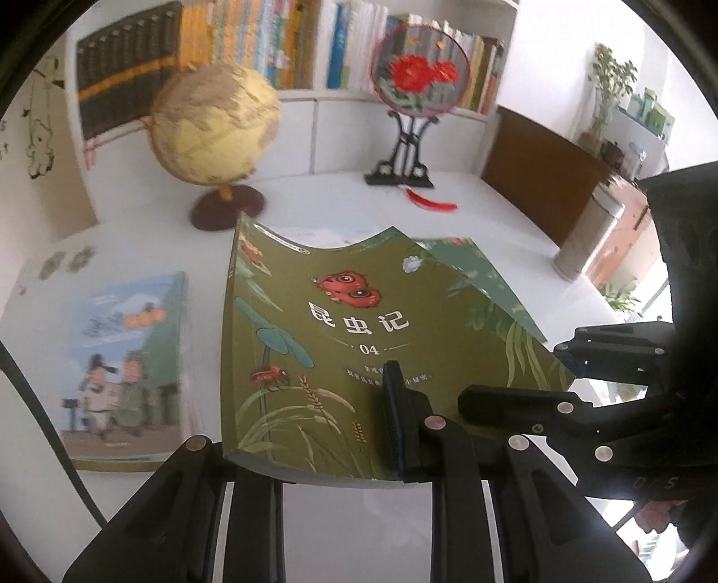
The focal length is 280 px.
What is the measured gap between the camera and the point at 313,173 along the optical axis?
55.6 centimetres

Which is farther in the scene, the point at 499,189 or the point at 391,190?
the point at 499,189

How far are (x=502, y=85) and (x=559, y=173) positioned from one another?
0.971ft

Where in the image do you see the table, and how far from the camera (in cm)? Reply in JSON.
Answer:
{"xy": [493, 215], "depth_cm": 54.5}

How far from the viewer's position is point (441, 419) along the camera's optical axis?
0.081 metres

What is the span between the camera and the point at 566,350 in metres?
0.121

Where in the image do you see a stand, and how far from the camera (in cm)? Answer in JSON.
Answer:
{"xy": [408, 150], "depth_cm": 50.9}

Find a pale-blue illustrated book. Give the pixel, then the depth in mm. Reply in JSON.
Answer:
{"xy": [125, 358], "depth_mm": 201}

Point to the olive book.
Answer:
[350, 340]

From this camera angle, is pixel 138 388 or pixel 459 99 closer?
pixel 138 388

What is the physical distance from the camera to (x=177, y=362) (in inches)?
8.42

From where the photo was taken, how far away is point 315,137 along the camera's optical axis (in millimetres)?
495

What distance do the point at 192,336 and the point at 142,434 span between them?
13.1 centimetres

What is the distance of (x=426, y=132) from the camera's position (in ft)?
1.865

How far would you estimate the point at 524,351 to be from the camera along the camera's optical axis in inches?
5.13

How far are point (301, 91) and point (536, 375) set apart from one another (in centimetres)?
55.7

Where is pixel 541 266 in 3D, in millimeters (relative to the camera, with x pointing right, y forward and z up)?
(362, 447, 64)

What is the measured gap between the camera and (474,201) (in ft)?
1.893

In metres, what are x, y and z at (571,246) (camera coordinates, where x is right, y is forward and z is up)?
(0.413, 0.403, 0.100)

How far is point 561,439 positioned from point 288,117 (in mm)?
584

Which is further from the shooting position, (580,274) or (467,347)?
(580,274)
